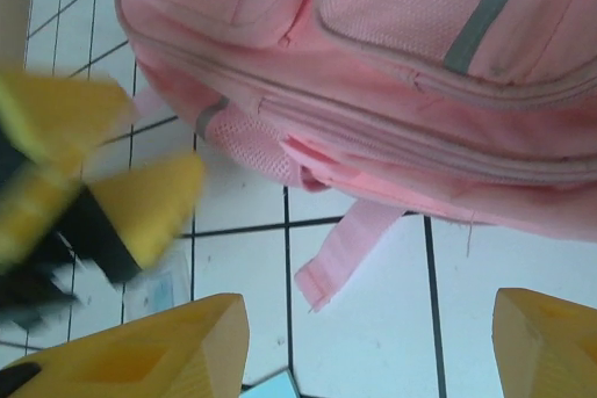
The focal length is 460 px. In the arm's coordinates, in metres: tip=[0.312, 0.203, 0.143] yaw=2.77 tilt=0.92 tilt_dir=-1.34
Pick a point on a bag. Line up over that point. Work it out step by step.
Bag: at (464, 43)
Going straight down, the gripper lands at: (550, 286)
Offset right in the picture ~ 0.003 m
Offset up in the picture ~ 0.082 m
Picture right, in the arm's axes = (cos(yaw), sin(yaw)) = (cos(2.77), sin(2.77)) = (-0.932, 0.363)
Picture up, in the arm's axes = (-sin(yaw), cos(yaw)) = (-0.363, -0.932)
Move = offset right * picture right + offset up * picture up = 0.003 * (-0.932, 0.363) + 0.082 * (-0.363, -0.932) = (-0.033, -0.075) m
New position = tip + move = (0.312, 0.203) + (-0.033, -0.075) = (0.279, 0.128) m
Distance to move = sqrt((-0.033)**2 + (-0.075)**2) = 0.082 m
Lined up already (within 0.02 m)? 0.082 >= 0.02, so no
